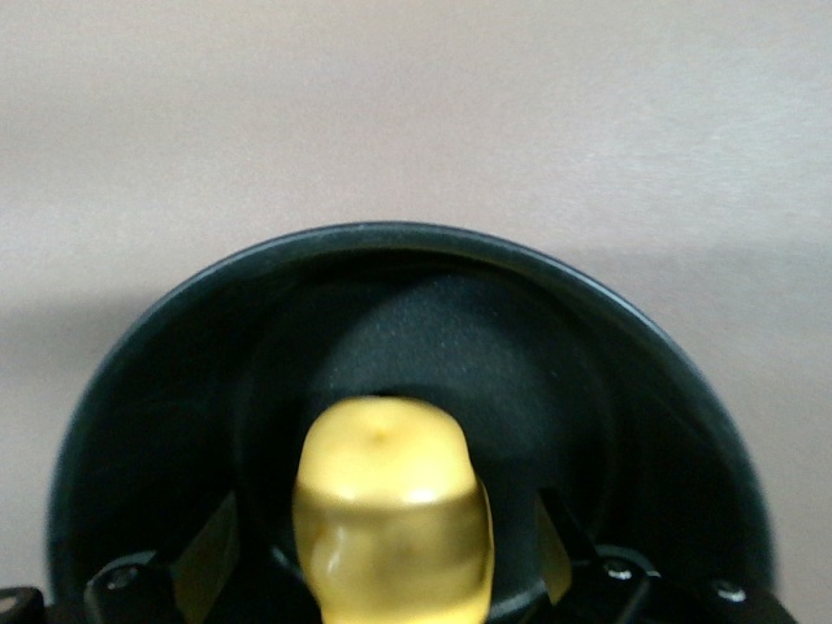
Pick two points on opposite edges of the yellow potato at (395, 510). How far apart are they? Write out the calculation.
Actual size ≈ 6.4 cm
Edges: (291, 510), (489, 510)
Apparent size = 489 − 291 = 198 px
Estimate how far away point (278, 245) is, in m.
0.105
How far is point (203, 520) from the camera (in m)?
0.130
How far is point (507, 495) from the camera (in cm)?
19.1
